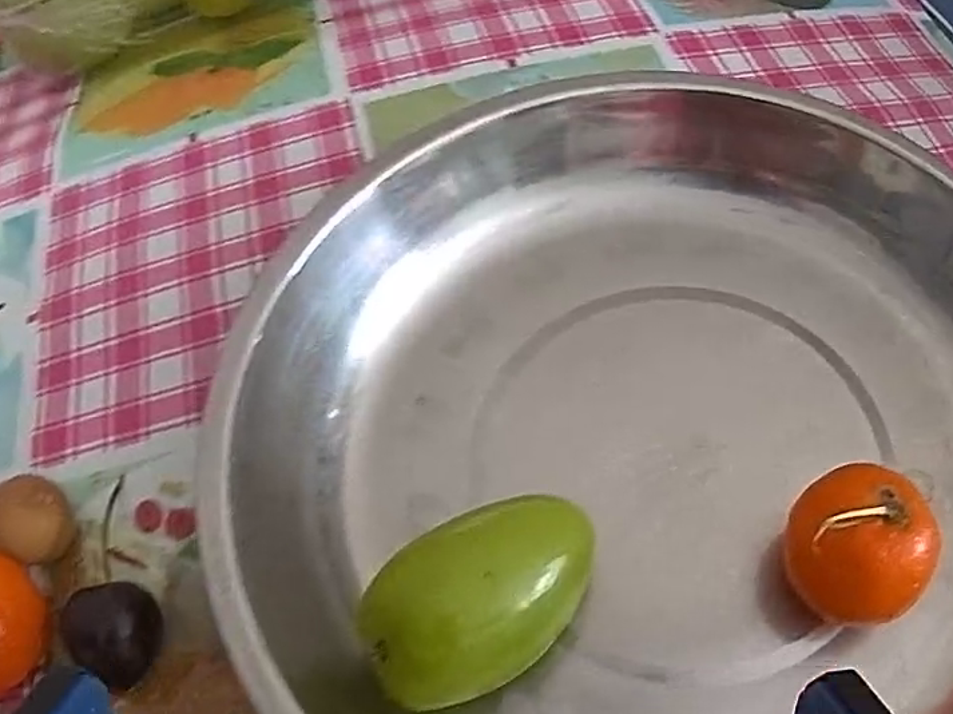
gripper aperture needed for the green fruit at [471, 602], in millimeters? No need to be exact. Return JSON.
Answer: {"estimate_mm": 36}
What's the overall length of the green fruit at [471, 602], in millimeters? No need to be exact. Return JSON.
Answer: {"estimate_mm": 53}
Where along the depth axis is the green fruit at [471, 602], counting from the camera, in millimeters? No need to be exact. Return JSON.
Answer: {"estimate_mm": 163}
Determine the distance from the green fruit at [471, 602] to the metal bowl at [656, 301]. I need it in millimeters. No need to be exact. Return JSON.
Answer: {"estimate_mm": 115}
